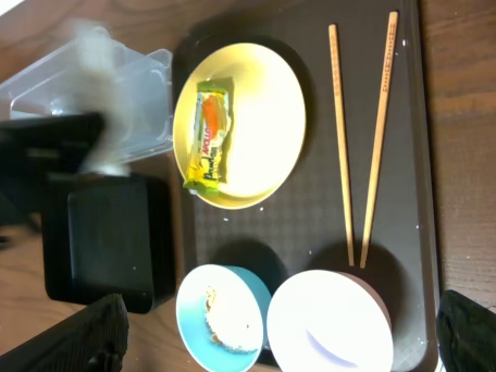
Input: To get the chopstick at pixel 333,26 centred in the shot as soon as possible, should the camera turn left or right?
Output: right
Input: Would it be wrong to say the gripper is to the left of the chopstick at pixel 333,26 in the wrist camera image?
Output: no
